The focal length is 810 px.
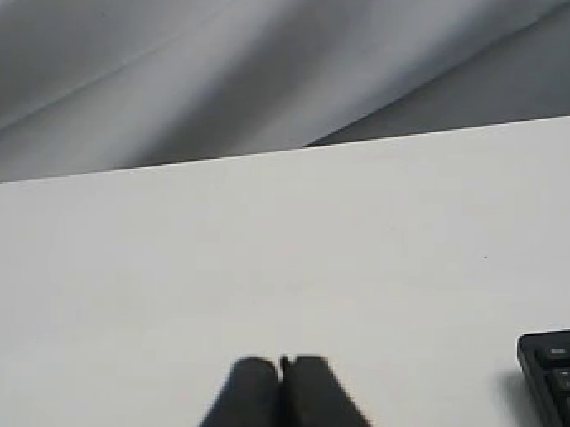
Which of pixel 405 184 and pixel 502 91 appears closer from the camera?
pixel 405 184

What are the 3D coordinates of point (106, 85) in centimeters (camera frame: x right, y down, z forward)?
(-21.7, -15.6, 99.5)

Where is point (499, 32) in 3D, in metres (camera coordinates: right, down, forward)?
(0.258, -0.218, 0.996)

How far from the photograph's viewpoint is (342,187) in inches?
23.79

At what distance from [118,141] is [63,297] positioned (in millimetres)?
522

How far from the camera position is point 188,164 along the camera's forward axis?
670mm

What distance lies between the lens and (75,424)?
41.2cm

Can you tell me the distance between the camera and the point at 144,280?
0.528m

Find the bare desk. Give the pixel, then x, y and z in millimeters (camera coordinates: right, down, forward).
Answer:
[78,336], at (-122, 73, 481)

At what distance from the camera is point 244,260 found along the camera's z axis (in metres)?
0.535

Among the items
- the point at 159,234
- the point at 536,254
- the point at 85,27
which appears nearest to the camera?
the point at 536,254

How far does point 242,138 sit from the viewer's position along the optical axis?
3.404 feet

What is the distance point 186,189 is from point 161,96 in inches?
15.56

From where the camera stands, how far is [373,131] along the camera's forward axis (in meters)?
1.050

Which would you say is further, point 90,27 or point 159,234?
point 90,27

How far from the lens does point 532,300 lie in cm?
45.4

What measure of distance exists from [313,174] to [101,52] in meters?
0.449

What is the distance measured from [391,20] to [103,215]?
50.7 cm
